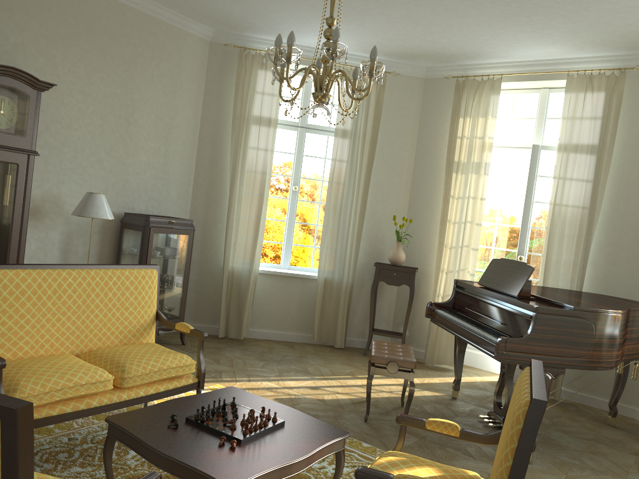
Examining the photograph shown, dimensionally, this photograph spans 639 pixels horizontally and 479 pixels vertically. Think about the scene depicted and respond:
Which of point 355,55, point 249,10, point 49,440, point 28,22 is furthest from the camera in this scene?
point 355,55

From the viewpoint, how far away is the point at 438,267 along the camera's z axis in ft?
21.8

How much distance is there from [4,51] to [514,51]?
16.2 ft

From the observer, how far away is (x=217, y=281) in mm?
6746

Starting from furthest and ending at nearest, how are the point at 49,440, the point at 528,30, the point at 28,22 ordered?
the point at 528,30
the point at 28,22
the point at 49,440

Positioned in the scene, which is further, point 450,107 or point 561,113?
point 450,107

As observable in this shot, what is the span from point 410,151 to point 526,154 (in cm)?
138

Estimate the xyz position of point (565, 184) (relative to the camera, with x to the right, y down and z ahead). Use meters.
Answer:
(2.57, -0.58, 5.78)

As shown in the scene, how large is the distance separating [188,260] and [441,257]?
295 centimetres

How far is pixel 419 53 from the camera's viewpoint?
6384 mm

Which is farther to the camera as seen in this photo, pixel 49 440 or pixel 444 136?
pixel 444 136

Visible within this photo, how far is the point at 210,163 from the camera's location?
6.65 meters

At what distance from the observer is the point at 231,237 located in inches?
258

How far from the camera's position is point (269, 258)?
7.14 metres

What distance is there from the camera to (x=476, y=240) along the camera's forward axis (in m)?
6.33

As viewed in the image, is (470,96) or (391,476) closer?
(391,476)

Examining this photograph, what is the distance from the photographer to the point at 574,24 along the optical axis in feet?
16.4

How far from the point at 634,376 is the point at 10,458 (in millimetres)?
5017

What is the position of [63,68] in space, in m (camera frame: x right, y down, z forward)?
(-2.41, -1.61, 5.21)

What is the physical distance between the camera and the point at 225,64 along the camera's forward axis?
21.7 ft

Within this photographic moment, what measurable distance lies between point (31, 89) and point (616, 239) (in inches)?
222

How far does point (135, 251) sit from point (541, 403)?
463 cm

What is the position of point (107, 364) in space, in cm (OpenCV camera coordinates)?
(-129, 76, 337)
